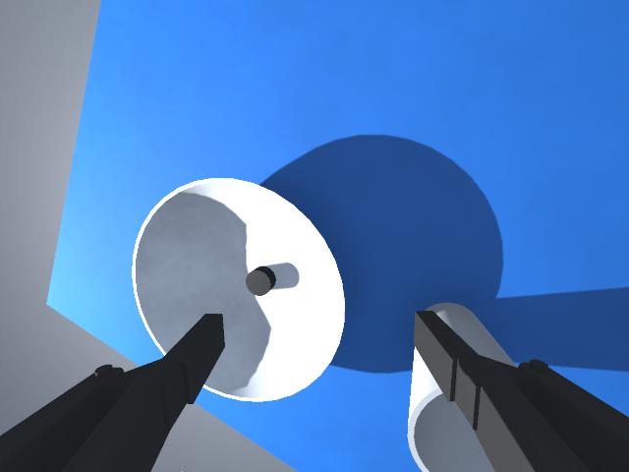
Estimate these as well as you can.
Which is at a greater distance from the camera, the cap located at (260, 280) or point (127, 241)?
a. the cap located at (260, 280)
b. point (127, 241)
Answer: b
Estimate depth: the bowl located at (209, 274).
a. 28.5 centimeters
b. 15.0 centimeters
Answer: a
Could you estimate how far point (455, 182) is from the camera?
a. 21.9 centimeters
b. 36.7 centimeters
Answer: a
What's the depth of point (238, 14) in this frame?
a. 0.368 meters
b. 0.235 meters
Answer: b
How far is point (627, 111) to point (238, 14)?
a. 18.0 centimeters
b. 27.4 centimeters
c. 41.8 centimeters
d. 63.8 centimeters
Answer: b
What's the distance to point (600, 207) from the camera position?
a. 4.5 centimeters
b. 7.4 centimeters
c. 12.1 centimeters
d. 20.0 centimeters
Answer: d
